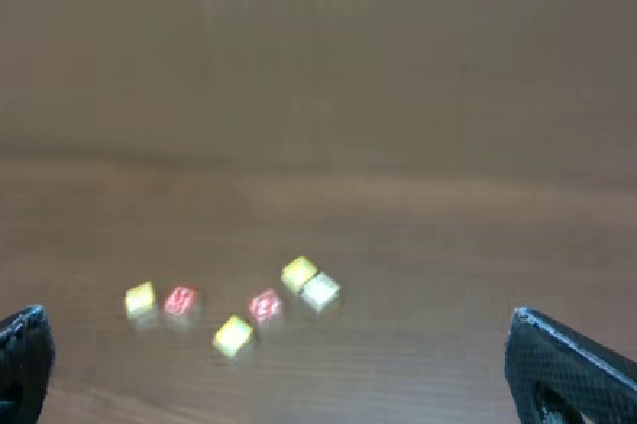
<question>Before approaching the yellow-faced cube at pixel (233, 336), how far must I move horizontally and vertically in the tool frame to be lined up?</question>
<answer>4.6 centimeters to the left / 29.5 centimeters down</answer>
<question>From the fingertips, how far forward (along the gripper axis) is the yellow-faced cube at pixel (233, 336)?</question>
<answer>29.4 centimeters</answer>
